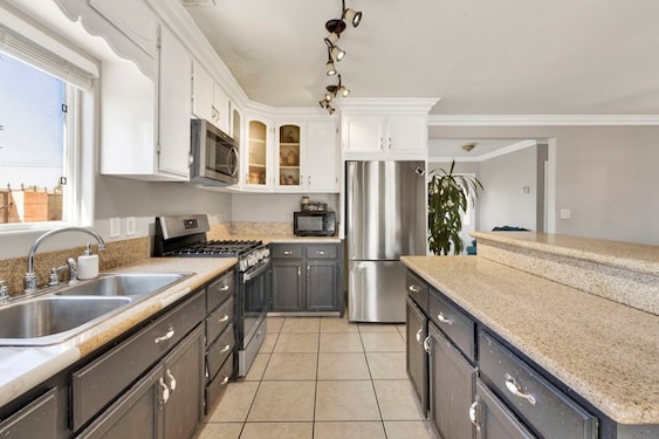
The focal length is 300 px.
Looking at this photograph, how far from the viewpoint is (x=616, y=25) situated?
74.9 inches

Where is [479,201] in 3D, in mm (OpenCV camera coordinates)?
(3734, -449, 7500)

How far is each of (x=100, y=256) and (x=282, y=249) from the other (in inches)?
73.2

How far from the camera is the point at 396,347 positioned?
2776mm

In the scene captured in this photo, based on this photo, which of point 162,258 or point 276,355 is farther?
point 276,355

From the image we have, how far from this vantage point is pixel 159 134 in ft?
5.48

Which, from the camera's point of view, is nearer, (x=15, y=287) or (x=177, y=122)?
(x=15, y=287)

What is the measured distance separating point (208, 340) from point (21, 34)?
1.59 m

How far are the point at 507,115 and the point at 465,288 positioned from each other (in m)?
3.38

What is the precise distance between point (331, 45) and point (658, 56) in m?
2.62

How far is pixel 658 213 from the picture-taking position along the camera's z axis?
3884mm

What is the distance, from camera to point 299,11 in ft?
5.82

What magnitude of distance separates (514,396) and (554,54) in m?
2.54

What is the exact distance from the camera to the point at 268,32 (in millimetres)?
1997

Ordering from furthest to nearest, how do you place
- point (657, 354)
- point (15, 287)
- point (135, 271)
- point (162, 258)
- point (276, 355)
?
point (276, 355), point (162, 258), point (135, 271), point (15, 287), point (657, 354)

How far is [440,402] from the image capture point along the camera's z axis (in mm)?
1492

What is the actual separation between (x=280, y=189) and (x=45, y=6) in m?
2.68

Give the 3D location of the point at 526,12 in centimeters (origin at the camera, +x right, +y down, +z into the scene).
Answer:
(119, -125, 178)

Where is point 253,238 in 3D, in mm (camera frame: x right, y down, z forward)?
(-917, 220, 3680)

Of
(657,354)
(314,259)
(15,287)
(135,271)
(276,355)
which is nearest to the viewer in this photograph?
(657,354)

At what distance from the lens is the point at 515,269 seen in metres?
1.71

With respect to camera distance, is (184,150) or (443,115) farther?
(443,115)

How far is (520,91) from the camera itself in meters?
3.02
